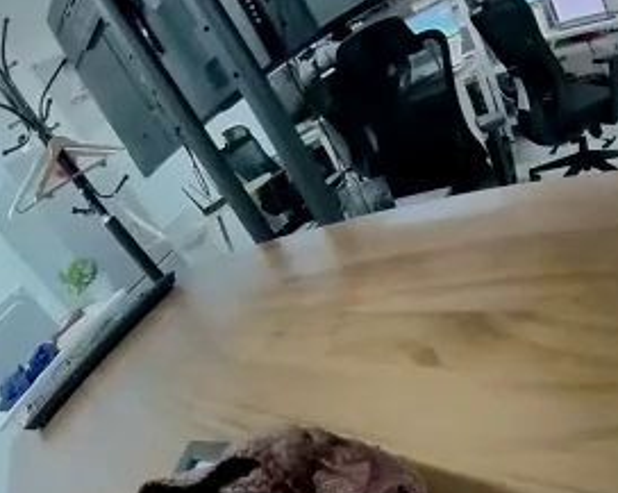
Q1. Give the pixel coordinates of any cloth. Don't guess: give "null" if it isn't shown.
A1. column 280, row 482

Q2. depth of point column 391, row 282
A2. 28.0 centimetres.

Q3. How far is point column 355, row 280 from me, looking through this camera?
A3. 31.8 centimetres.

